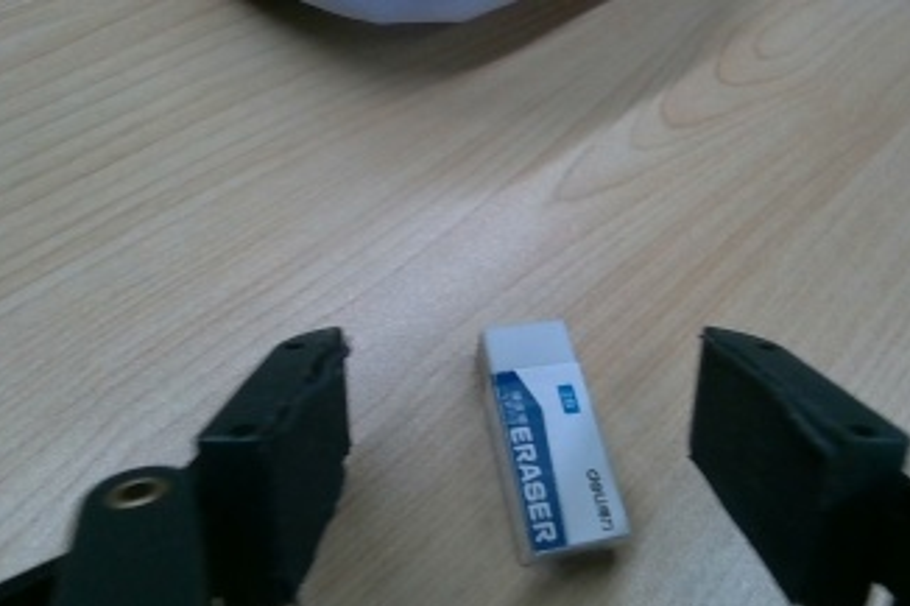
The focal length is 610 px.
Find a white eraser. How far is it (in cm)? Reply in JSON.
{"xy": [565, 498], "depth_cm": 10.2}
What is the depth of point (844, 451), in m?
0.064
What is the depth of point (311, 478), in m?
0.077
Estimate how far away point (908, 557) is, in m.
0.064
